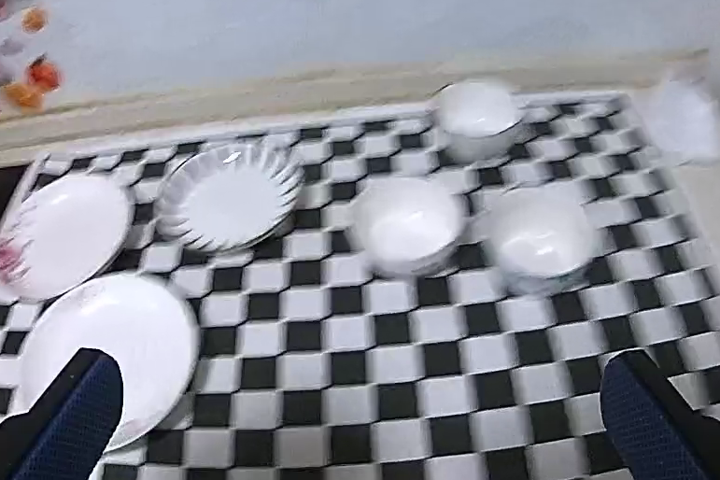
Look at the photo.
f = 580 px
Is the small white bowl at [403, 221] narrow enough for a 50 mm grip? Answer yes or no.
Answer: No.
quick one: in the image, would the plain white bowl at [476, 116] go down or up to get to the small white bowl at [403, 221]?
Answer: Down.
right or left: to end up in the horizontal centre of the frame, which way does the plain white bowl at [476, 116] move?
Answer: Left.
